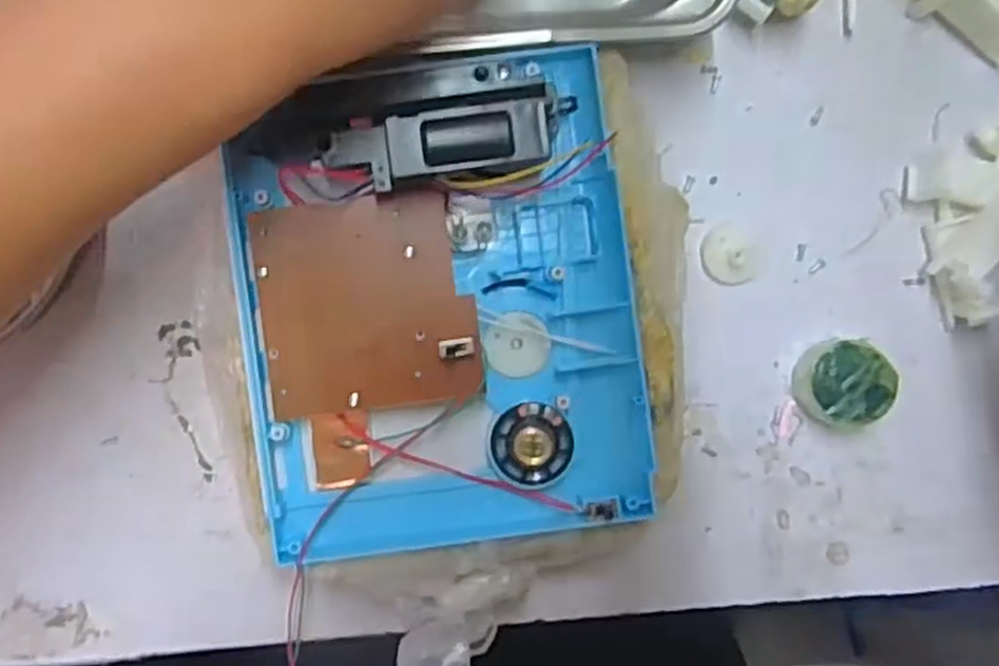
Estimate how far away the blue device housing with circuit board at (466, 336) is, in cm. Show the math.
Endpoints: (412, 62), (473, 547)
Physical size ~ 16.2 cm
Size in pixels = sqrt((473 - 412)**2 + (547 - 62)**2) = 489 px
Focal length ~ 830 px
Depth = focal length * physical size / size in pixels = 830 * 16.2 / 489 = 27.5 cm
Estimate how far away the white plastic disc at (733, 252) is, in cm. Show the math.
Endpoints: (729, 228), (729, 287)
Physical size ~ 2.3 cm
Size in pixels = 287 - 228 = 59 px
Depth = focal length * physical size / size in pixels = 830 * 2.3 / 59 = 32.4 cm
